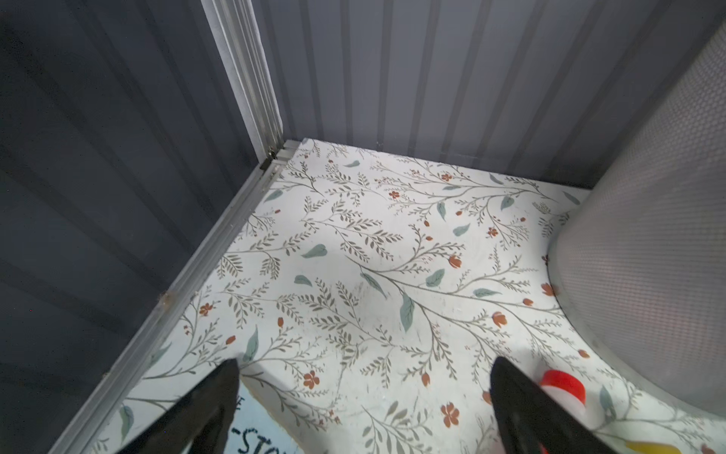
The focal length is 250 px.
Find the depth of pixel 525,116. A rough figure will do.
approximately 37 centimeters
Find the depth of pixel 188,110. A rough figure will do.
approximately 33 centimeters
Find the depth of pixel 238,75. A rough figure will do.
approximately 39 centimeters
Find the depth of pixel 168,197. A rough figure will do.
approximately 32 centimeters
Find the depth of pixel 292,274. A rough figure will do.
approximately 30 centimeters
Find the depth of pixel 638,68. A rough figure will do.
approximately 30 centimeters
